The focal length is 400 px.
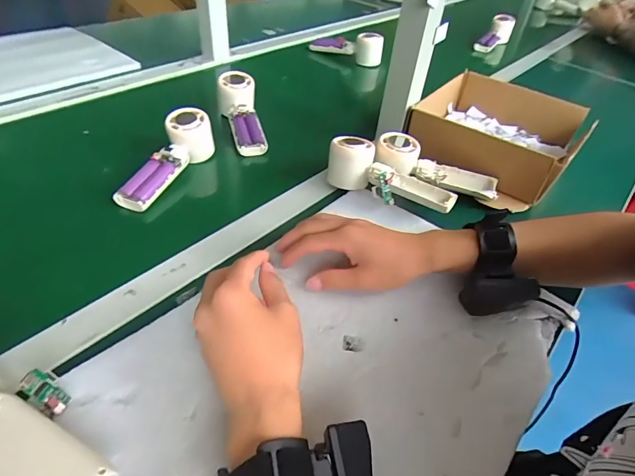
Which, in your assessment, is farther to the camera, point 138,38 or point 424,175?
point 138,38

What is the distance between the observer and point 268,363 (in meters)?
0.26

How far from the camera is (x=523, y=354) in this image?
35.4 cm

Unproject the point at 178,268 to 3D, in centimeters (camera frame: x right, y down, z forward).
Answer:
(-14.2, 3.1, 40.8)

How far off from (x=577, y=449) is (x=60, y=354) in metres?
0.45

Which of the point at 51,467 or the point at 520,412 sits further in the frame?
the point at 520,412

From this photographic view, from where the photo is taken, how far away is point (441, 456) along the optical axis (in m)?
0.29

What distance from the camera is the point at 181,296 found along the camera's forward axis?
38.2 cm

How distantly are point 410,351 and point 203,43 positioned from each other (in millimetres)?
728

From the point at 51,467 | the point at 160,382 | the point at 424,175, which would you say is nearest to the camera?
the point at 51,467

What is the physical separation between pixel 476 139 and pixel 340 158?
182 millimetres

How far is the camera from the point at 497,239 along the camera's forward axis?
1.232 ft

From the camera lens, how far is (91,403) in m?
0.29

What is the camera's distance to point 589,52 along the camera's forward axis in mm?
1176

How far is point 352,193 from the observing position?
0.51 metres

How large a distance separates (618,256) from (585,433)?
0.16 metres

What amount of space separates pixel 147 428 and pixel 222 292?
0.373ft

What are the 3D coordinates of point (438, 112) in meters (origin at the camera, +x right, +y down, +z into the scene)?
(0.201, -0.208, 0.664)

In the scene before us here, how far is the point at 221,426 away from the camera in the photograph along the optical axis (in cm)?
28.6

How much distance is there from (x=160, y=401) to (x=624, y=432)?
1.041ft

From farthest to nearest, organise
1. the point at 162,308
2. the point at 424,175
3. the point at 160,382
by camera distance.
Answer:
the point at 424,175 → the point at 162,308 → the point at 160,382

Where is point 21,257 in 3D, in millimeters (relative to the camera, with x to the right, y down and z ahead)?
(-398, 27, 538)

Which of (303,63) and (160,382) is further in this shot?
(303,63)
